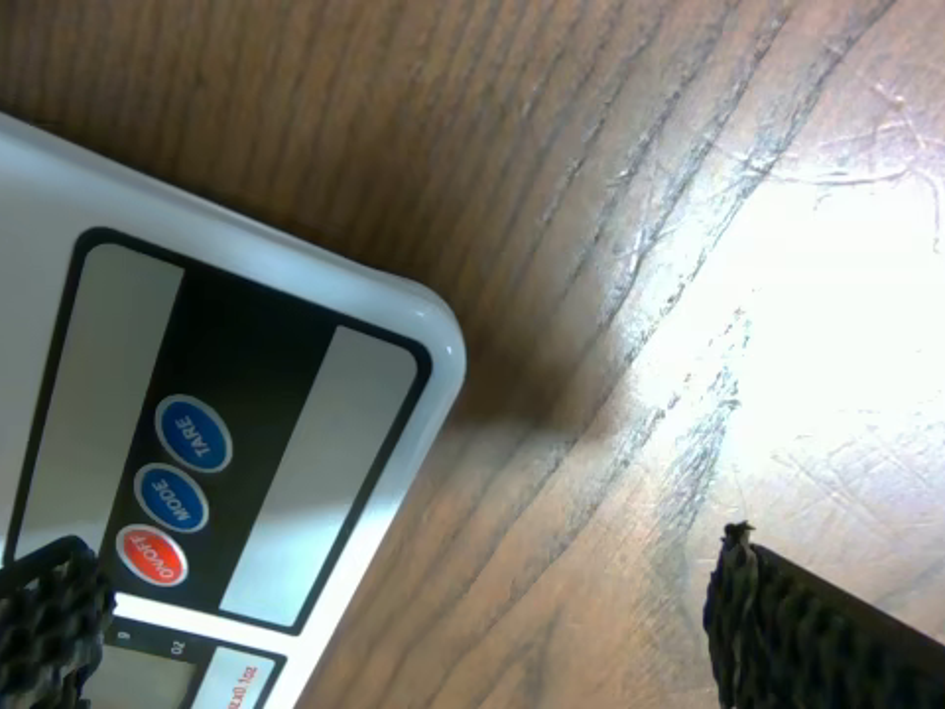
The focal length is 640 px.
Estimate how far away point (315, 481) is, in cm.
11.1
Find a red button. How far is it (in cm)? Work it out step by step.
Pixel: (152, 554)
Edge pixels: (120, 531), (184, 579)
Size in pixels = √((184 - 120)² + (579 - 531)²) = 80 px
Real size ≈ 1.5 cm
Distance = focal length · real size / size in pixels = 640 · 1.5 / 80 = 12.0 cm
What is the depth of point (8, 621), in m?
0.08
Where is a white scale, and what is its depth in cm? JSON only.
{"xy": [156, 385], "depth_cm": 10.0}
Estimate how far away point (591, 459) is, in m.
0.13
